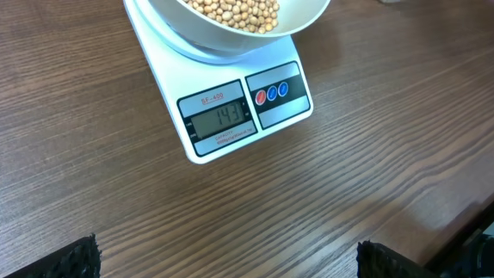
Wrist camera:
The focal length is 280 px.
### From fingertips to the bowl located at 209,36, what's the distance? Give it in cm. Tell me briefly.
Distance is 15.8 centimetres.

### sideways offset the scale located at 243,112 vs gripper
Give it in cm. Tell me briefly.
That's 0.8 centimetres to the right.

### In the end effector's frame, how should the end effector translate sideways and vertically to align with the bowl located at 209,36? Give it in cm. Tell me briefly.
Shift 1.8 centimetres to the left and 6.1 centimetres up.

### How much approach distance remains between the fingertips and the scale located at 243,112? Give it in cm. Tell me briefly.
Close to 19.1 centimetres.

